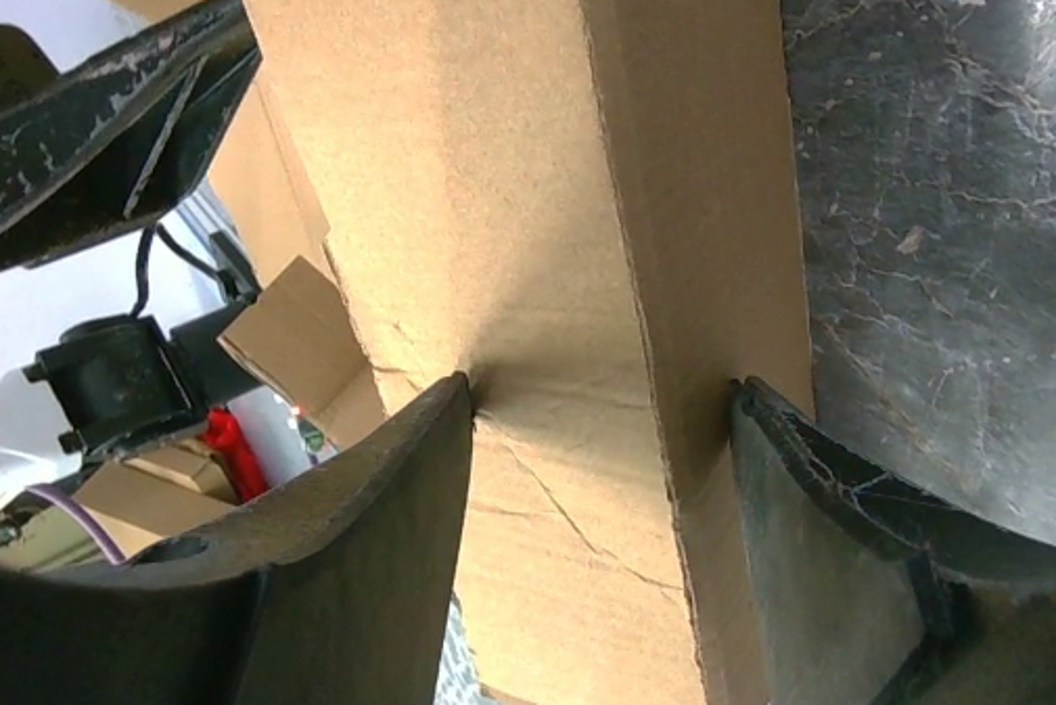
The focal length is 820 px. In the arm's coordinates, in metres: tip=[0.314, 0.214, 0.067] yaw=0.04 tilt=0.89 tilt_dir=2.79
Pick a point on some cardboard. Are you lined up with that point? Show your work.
Cardboard: pixel (513, 9)
Where the gripper would land if lowered vertically: (598, 398)
Gap right in the image ≈ -0.001 m
Gap up in the image ≈ 0.071 m
Image right, in the arm's axes = (cos(yaw), sin(yaw)) = (cos(0.04), sin(0.04)) = (0.999, 0.040)
Image up, in the arm's axes = (-sin(yaw), cos(yaw)) = (-0.040, 0.999)
Move = gap right · image right + gap up · image up = -0.001 · (0.999, 0.040) + 0.071 · (-0.040, 0.999) = (-0.004, 0.071) m
Goal = tip + move = (0.314, 0.214) + (-0.004, 0.071) = (0.310, 0.285) m
Length of the move = √((-0.004)² + 0.071²) = 0.071 m
Lined up (within 0.02 m)? 0.071 ≥ 0.02, so no
